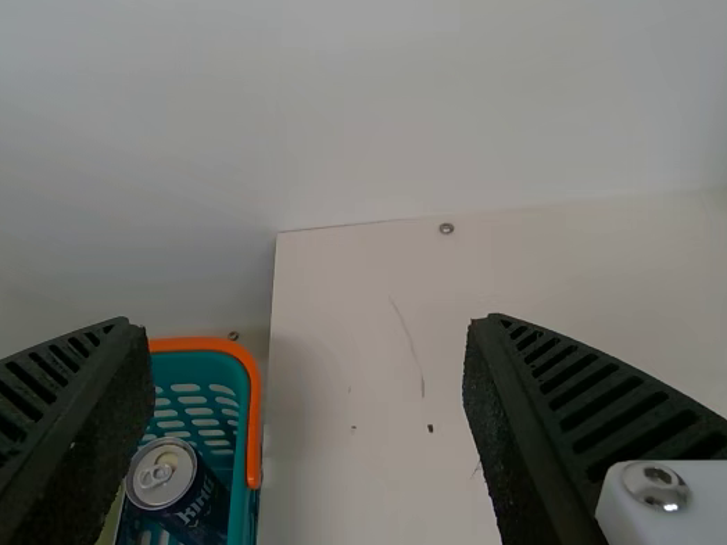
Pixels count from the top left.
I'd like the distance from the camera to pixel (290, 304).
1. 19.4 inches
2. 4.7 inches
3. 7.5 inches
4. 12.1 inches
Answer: 1
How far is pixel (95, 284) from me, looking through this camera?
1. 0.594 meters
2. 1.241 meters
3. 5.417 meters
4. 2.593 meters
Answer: 1
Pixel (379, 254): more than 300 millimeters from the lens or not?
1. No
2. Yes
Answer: 2
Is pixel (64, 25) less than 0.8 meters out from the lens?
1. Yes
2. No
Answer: 1
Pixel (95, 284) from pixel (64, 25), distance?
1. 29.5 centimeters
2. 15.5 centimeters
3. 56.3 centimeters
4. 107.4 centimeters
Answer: 1
